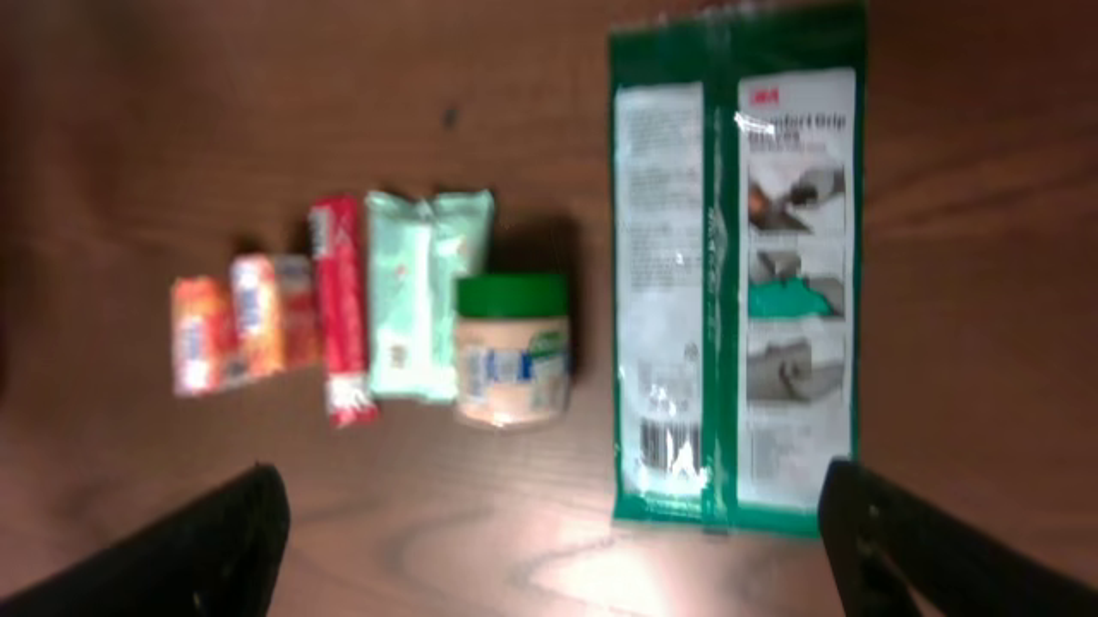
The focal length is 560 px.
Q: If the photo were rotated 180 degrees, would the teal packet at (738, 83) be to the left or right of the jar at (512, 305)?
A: left
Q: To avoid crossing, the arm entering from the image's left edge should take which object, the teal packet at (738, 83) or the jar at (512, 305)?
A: the jar
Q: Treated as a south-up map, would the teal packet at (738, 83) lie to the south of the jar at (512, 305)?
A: yes
